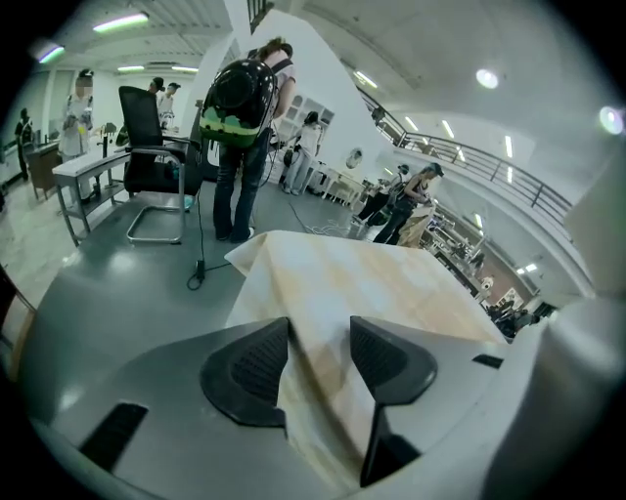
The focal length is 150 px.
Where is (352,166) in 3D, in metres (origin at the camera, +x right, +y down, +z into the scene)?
(0.977, -2.152, 3.577)

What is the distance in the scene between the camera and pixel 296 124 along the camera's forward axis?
241.1 cm

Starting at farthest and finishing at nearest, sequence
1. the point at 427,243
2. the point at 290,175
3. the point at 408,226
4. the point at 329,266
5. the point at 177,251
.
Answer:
1. the point at 427,243
2. the point at 290,175
3. the point at 408,226
4. the point at 177,251
5. the point at 329,266

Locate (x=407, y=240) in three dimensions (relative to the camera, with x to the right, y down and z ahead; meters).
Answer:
(1.315, -0.098, 1.929)

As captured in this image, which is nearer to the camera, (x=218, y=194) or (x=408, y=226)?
(x=218, y=194)

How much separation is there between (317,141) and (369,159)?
6.347ft

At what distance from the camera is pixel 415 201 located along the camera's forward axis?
1771 mm

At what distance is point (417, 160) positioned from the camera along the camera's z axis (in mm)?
3972

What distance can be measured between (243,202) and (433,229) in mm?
4738

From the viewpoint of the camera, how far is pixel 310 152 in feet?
7.935

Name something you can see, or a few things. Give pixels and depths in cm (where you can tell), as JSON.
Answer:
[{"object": "cloth", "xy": [361, 278], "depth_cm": 17.7}, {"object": "backpack", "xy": [240, 106]}]

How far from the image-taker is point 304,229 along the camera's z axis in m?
1.840

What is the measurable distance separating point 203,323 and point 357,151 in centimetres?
427.1

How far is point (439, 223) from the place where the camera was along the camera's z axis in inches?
135.37

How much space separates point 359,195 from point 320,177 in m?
1.334

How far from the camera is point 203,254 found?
35.69 inches

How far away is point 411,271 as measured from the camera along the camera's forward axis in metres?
0.272

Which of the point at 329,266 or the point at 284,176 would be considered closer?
the point at 329,266
